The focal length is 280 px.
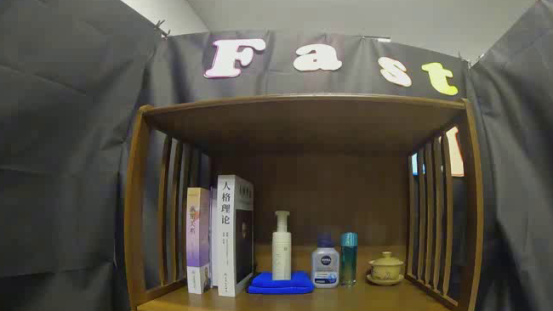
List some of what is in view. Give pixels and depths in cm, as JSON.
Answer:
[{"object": "saucer", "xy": [385, 282], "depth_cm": 52.0}, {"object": "white pump bottle", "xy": [282, 245], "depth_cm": 58.7}, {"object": "folded blue cloth", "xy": [292, 285], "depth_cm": 50.1}, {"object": "slim teal bottle", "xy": [349, 258], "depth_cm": 55.8}]

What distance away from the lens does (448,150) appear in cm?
45.3

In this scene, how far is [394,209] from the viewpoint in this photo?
0.67 m

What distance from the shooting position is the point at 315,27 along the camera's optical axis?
1554 millimetres

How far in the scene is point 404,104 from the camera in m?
0.41

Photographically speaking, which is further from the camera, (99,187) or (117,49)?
(117,49)

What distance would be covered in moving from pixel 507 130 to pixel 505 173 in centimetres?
27.6

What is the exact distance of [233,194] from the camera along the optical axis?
0.53 m

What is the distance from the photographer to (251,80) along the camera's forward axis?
1235 millimetres

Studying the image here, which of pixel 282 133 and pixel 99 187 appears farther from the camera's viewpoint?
pixel 99 187

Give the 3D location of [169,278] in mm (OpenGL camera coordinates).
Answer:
(-238, -283, -509)

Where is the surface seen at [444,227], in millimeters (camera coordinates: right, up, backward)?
(318, -143, -442)

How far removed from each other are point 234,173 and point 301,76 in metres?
0.72

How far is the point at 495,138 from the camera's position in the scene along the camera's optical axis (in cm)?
104.6

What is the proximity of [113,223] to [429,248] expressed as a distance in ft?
3.20

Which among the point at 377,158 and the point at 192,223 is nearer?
the point at 192,223

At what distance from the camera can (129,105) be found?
1.09m

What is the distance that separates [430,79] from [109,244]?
66.53 inches
